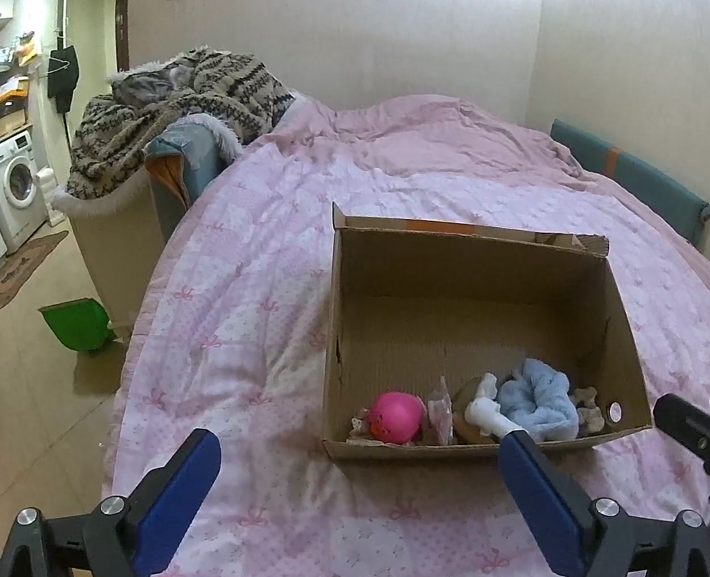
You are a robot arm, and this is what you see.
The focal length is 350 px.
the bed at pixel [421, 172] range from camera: 98.7 cm
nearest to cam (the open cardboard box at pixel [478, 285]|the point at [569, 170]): The open cardboard box at pixel [478, 285]
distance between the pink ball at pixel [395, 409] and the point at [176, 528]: 22.1 cm
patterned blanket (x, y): [182, 109]
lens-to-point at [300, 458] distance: 27.1 cm
